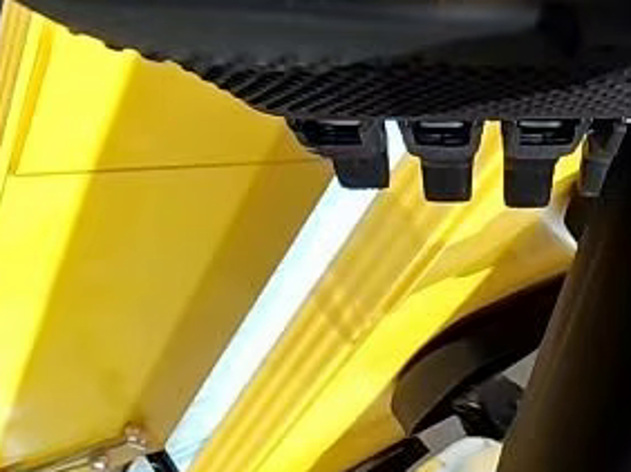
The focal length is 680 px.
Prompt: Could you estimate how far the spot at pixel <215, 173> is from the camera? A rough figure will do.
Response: 89 centimetres, roughly.

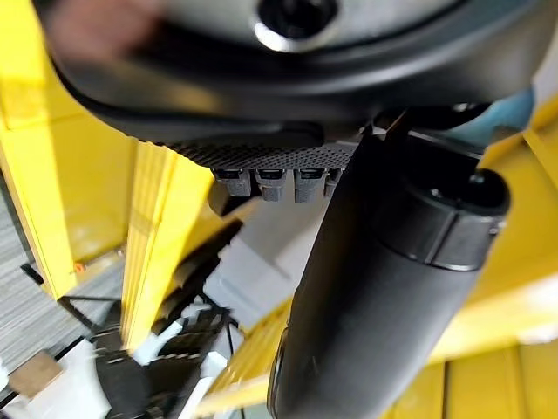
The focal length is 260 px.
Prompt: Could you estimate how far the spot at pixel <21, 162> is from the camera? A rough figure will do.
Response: 56 centimetres, roughly.

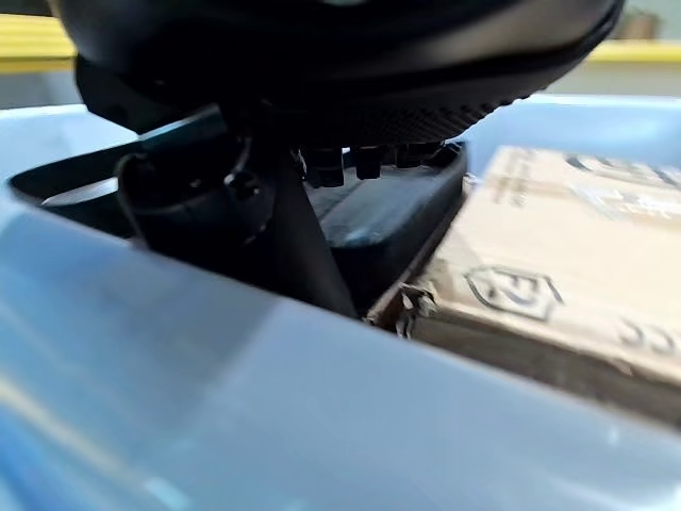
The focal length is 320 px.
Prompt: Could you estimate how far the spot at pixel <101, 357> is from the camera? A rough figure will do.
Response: 6 centimetres, roughly.

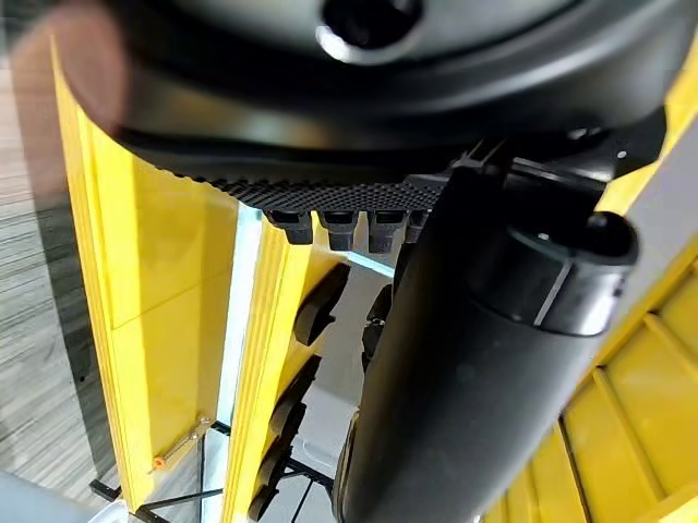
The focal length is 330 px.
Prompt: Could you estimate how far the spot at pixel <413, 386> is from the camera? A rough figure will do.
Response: 7 centimetres, roughly.

